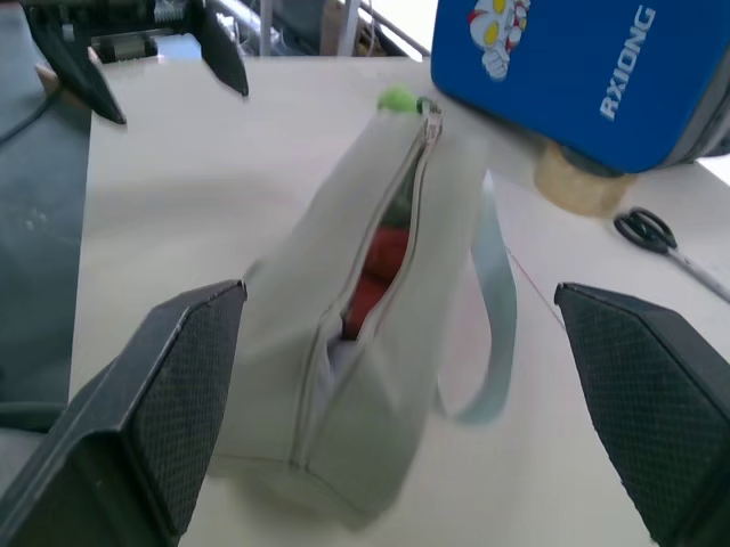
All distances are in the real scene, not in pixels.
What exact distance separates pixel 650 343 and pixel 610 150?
493 millimetres

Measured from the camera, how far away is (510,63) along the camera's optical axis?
0.561m

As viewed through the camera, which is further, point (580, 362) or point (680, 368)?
point (580, 362)

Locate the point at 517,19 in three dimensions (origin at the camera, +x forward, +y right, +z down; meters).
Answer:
(0.538, 0.190, -0.300)

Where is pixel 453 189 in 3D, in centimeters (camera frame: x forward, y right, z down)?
(26.2, 5.5, -4.7)

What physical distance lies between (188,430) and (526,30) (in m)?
0.599

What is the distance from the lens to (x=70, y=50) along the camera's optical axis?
255 millimetres

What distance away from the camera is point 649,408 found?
69 mm

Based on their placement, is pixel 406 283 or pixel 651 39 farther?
pixel 651 39

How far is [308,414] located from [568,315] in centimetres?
11.5

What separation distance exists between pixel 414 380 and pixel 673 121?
16.71 inches

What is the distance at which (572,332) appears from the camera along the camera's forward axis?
95mm

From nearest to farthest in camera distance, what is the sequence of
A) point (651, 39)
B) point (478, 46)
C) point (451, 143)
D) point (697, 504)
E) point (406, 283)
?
point (697, 504), point (406, 283), point (451, 143), point (651, 39), point (478, 46)

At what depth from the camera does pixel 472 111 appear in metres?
0.668

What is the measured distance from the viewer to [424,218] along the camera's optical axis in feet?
0.803

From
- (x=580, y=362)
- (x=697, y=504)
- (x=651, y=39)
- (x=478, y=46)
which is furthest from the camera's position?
(x=478, y=46)

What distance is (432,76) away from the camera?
68.6 centimetres

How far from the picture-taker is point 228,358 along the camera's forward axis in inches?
3.50

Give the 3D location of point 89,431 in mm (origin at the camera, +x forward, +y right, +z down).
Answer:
(54, -32, 19)

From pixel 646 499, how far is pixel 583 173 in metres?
0.512

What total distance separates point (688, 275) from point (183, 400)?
1.857ft

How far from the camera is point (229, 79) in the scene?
0.339m
